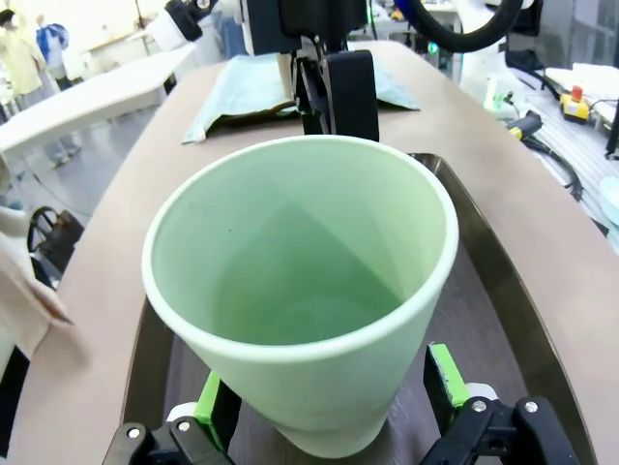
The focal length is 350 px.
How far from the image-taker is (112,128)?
3.51 m

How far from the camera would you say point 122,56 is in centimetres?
377.9

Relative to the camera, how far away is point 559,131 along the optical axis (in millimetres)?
721

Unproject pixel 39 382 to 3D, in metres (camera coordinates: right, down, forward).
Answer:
(-0.245, 0.132, 0.234)

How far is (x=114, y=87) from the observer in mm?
1091

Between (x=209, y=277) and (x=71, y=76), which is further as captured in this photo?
(x=71, y=76)

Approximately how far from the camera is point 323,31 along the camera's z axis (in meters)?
0.20

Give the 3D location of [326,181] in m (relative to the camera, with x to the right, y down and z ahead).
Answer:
(0.007, -0.020, 0.125)

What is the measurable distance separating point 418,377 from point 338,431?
0.373ft

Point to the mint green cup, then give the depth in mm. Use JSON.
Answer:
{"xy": [300, 291], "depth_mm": 151}

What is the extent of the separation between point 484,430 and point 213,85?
2.639 ft

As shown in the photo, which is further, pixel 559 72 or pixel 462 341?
pixel 559 72

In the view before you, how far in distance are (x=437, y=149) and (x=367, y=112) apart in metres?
0.26

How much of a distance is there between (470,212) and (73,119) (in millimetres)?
1217

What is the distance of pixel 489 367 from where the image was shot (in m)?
0.21

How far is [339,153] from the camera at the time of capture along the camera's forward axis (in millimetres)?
117

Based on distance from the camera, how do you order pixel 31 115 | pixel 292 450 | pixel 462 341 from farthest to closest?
pixel 31 115 > pixel 462 341 > pixel 292 450

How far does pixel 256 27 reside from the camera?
0.20 meters
